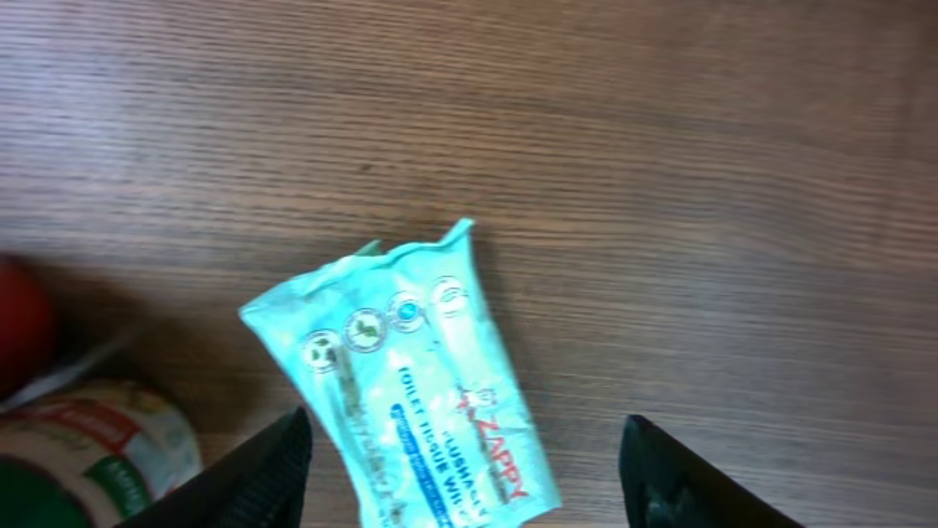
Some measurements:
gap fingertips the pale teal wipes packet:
70 mm
